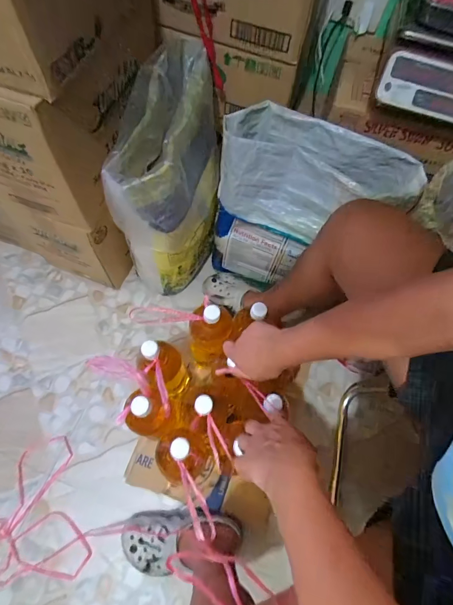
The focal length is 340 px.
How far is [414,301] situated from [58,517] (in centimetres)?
84.9

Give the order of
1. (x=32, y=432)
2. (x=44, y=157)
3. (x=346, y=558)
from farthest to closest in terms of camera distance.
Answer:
1. (x=32, y=432)
2. (x=44, y=157)
3. (x=346, y=558)

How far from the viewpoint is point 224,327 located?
2.270 ft

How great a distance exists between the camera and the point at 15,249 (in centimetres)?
99.7

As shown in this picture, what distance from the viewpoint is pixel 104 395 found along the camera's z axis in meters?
0.83

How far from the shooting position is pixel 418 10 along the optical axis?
1.887ft

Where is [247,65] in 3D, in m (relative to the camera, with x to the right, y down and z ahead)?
(0.043, -0.478, 0.679)

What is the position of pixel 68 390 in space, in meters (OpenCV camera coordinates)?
(-0.394, 0.219, 0.841)

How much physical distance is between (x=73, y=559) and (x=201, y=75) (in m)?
1.02

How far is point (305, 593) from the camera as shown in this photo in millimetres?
254

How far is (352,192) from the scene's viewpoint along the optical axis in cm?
62.2

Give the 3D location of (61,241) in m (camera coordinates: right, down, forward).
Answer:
(-0.394, -0.145, 0.803)

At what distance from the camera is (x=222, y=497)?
2.526ft

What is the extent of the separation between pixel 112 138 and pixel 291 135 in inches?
14.02

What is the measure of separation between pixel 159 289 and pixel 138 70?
1.678 ft

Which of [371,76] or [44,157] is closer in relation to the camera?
[44,157]

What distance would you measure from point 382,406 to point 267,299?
40.8 cm

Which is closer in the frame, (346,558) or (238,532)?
(346,558)

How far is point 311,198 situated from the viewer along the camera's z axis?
2.285ft

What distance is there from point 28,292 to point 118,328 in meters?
0.29

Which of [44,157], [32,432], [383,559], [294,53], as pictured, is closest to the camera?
[383,559]

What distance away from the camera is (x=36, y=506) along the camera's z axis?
29.85 inches

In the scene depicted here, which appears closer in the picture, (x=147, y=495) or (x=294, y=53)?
(x=294, y=53)
